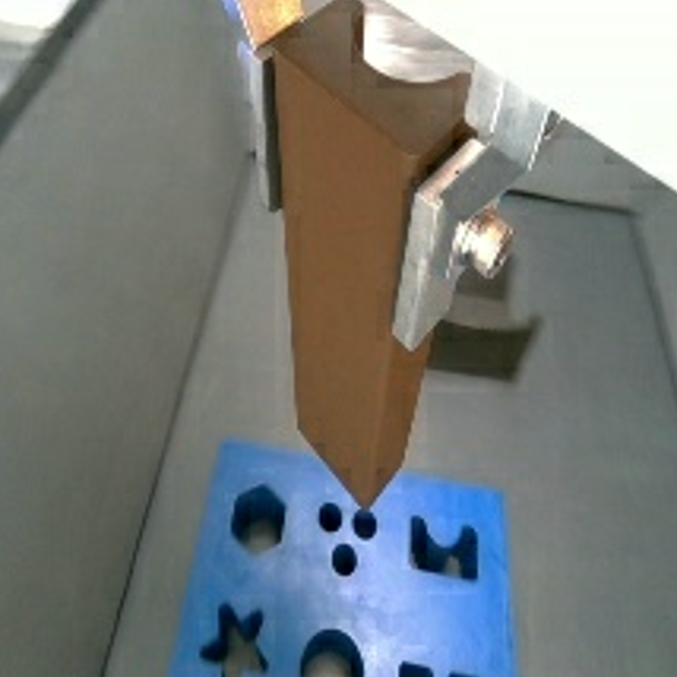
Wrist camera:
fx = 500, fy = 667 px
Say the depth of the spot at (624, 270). Roughly 59.9 centimetres.
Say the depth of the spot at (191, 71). Roughly 59.0 centimetres.
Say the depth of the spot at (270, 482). Roughly 38.6 centimetres.
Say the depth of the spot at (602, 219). Roughly 64.0 centimetres.
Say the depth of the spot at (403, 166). Roughly 11.0 centimetres.
